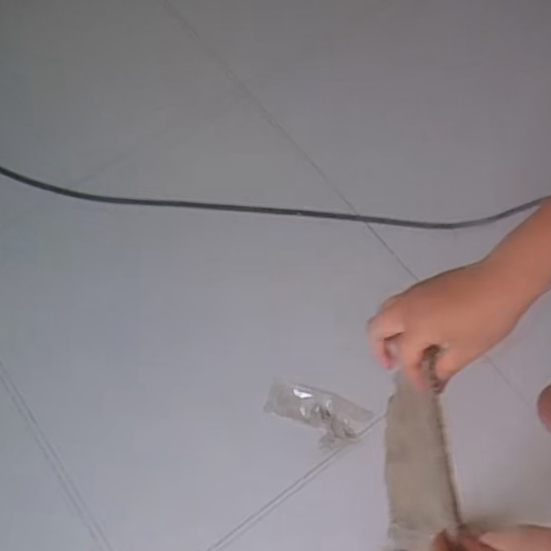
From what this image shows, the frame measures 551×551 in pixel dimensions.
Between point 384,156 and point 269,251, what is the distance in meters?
0.35

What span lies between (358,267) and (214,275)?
1.130ft

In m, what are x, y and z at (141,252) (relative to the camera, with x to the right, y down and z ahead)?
(-0.313, -0.054, 1.481)

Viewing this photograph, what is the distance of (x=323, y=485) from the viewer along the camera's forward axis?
121.1 centimetres

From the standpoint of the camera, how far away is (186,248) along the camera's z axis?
147.9 centimetres

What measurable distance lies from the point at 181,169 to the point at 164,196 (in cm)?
7.1

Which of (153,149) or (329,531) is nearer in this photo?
(329,531)

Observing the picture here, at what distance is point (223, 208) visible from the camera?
1414mm

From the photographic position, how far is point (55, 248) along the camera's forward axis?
57.55 inches

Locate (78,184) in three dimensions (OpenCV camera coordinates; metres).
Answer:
(-0.442, -0.204, 1.414)

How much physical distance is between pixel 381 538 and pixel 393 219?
2.180 ft

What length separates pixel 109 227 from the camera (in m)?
1.44

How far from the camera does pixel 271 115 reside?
1.28 metres

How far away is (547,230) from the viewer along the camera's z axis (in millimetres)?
452

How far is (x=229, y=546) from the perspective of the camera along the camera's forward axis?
3.893 feet

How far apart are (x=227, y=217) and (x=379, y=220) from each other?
1.114 feet

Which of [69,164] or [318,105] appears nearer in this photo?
[318,105]

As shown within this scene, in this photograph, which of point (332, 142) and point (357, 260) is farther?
point (357, 260)

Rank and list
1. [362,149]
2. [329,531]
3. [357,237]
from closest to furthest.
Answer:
[329,531]
[362,149]
[357,237]

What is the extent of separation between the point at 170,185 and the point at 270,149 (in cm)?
23.5

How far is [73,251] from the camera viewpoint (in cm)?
146.8

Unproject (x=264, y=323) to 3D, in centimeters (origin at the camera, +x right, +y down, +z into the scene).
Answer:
(-2.8, 11.9, 159.8)

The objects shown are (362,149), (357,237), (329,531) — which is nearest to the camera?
(329,531)
